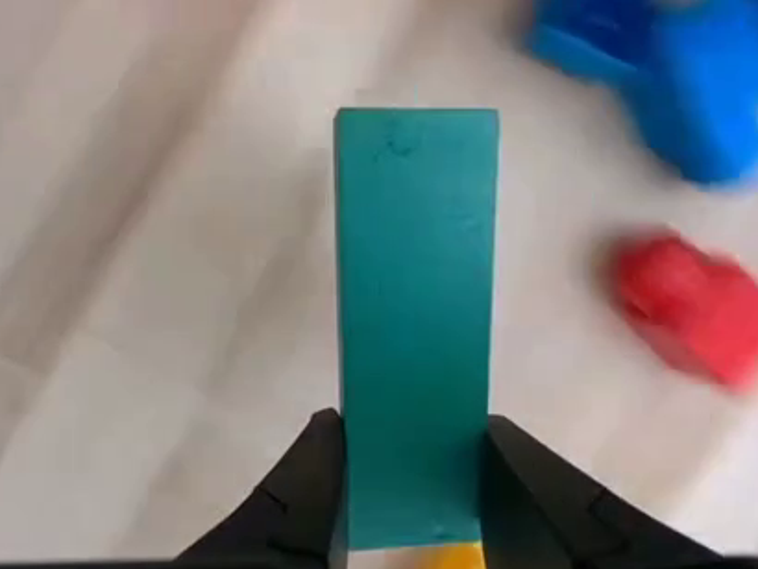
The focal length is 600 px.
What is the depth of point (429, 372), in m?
0.091
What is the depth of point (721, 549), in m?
0.253
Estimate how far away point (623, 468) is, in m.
0.236
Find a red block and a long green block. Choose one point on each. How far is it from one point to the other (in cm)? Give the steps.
Red block: at (697, 307), depth ≈ 19.4 cm
Long green block: at (418, 154), depth ≈ 8.2 cm
Gap in the image plane ≈ 10.4 cm
Depth gap = 19.4 - 8.2 = 11.2 cm
Straight-line distance = sqrt(gap in the image plane^2 + depth gap^2) = sqrt(10.4^2 + 11.2^2) = 15.3 cm
